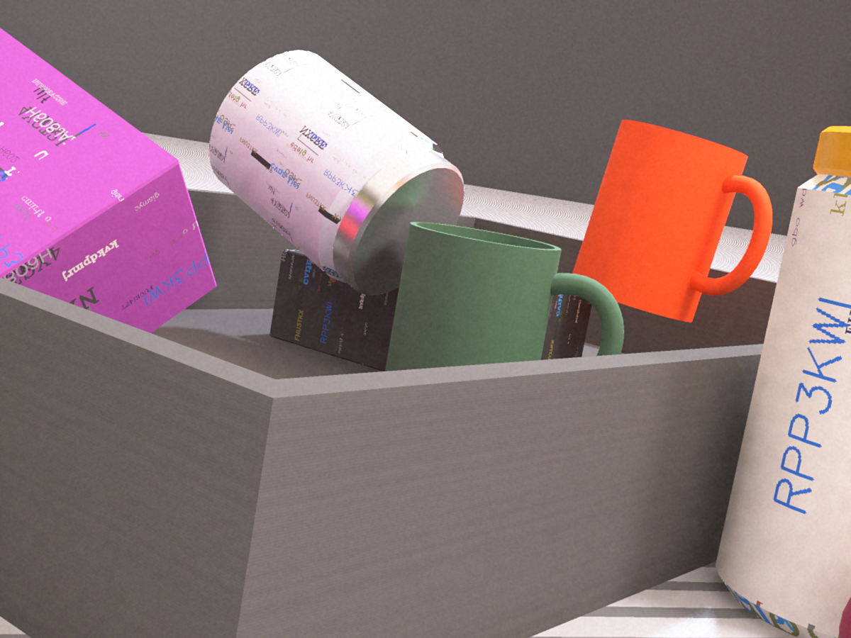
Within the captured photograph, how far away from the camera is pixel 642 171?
2.235 feet

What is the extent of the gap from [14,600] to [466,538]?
4.21 inches

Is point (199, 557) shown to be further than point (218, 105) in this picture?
No

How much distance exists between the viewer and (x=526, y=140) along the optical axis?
423.8cm

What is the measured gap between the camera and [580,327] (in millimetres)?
733

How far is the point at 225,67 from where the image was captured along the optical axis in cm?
382.0

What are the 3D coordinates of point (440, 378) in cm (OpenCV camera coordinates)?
(0.3, 1.4, 26.4)

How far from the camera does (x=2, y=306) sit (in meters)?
0.275

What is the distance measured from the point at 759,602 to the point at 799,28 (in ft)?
14.961

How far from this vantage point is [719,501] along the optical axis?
1.316ft

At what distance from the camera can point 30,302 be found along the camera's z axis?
0.271 metres

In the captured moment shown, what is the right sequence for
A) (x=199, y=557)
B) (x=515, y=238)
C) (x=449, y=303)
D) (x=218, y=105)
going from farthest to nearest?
(x=218, y=105)
(x=515, y=238)
(x=449, y=303)
(x=199, y=557)

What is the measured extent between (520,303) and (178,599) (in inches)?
12.28

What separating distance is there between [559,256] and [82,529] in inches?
12.92

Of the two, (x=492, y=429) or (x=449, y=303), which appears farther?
(x=449, y=303)

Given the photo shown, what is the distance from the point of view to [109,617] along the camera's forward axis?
0.251 meters

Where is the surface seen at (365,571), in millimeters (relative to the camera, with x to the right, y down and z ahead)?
(-13, 55, 254)

